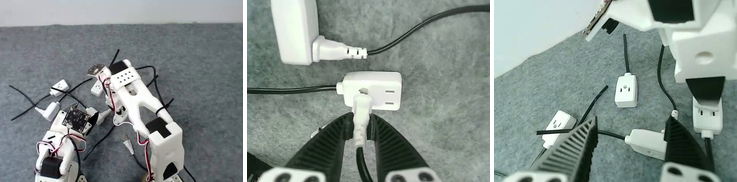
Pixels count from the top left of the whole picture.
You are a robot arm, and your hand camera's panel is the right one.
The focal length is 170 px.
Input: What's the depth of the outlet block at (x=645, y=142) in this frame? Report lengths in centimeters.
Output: 18.5 cm
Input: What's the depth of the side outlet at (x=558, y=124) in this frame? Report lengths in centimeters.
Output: 25.2 cm
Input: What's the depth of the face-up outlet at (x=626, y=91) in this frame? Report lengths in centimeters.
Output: 24.7 cm
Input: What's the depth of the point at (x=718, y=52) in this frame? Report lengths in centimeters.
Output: 9.6 cm
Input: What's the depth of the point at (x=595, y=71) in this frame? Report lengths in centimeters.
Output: 32.9 cm
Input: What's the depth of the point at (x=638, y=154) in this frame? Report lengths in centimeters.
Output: 20.9 cm
